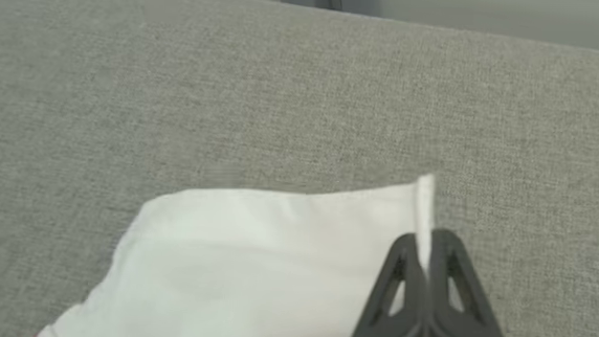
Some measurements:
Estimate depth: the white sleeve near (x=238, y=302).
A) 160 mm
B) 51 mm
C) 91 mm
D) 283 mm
A
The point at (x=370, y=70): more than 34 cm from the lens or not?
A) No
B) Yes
A
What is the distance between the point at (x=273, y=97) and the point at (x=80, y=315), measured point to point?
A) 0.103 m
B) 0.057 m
A
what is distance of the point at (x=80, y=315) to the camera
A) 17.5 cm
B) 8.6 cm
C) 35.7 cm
A
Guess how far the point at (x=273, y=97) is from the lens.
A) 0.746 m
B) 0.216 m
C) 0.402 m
B
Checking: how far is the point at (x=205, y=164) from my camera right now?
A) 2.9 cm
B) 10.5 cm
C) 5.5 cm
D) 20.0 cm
D
